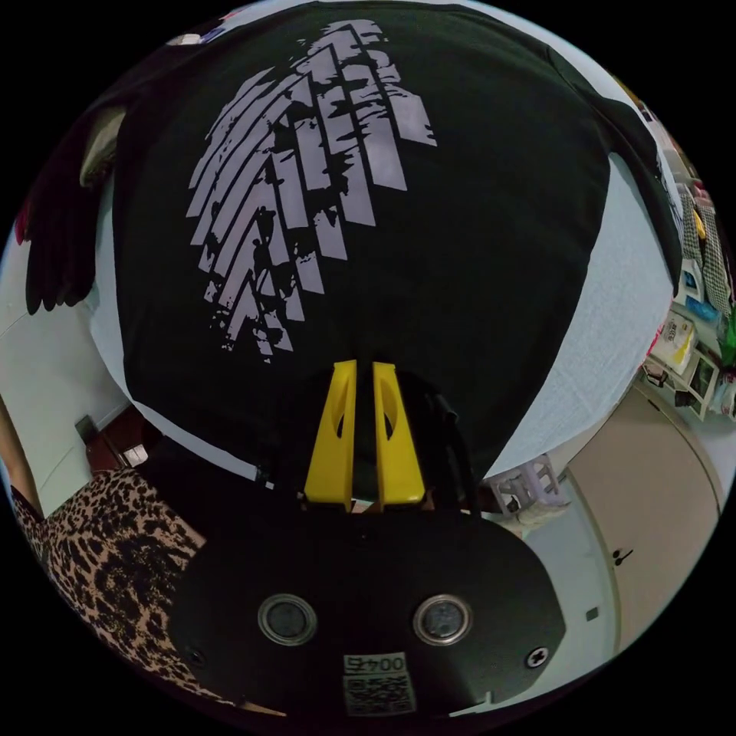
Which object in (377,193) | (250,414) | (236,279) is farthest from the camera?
(250,414)

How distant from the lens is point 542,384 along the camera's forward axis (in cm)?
16.1

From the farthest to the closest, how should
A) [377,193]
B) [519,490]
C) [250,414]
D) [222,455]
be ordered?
1. [519,490]
2. [222,455]
3. [250,414]
4. [377,193]

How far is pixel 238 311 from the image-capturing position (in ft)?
0.56

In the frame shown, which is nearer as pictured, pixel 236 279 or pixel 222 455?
pixel 236 279

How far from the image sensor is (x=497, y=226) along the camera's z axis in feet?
0.38

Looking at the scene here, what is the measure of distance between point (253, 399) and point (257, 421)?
0.03m

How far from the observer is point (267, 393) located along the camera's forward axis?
207mm

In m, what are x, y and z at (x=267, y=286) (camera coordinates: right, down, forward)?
(-0.083, -0.072, 0.156)

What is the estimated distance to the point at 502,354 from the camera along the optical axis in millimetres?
158

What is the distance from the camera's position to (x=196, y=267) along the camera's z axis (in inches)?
5.94

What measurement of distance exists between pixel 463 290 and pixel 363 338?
0.280ft

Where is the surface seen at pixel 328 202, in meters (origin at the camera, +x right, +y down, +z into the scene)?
(-0.028, -0.123, 0.122)

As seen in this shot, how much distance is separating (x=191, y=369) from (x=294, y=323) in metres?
0.16

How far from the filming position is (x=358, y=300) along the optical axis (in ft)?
0.51

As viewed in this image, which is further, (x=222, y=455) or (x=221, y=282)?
(x=222, y=455)

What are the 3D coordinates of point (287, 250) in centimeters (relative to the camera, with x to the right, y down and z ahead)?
(-6.2, -9.5, 14.2)

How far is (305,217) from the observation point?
0.13 m

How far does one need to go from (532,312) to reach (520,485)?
5.914 feet

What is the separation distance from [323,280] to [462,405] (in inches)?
6.30

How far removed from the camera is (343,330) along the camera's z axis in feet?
0.55

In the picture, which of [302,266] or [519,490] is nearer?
[302,266]

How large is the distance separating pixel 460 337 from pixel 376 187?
12.8 cm
